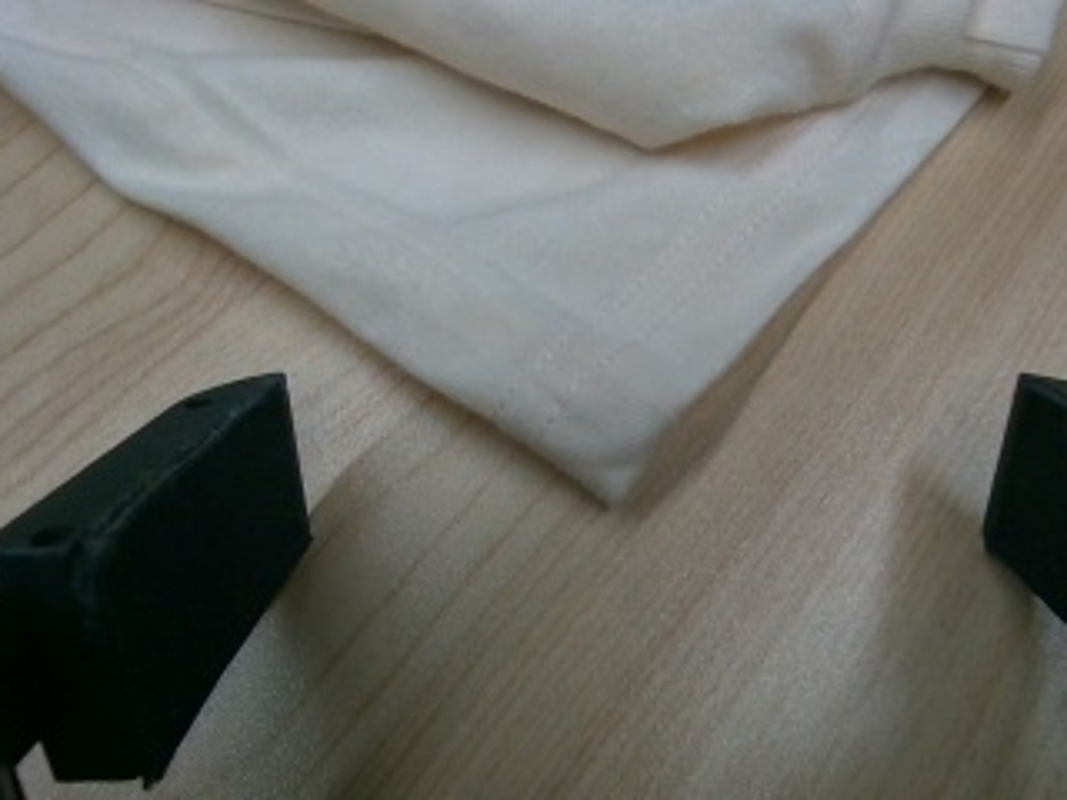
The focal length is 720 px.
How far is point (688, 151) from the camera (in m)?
0.120
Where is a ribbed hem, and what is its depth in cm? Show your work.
Position in the image: (981, 38)
Edges: (888, 45), (1048, 45)
Size in pixels = 1048 - 888 = 160 px
Real size ≈ 2.7 cm
Depth = focal length × real size / size in pixels = 720 × 2.7 / 160 = 12.2 cm
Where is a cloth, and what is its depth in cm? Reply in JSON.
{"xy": [561, 265], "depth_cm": 11.2}
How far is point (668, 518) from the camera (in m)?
0.097
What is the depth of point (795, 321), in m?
0.109
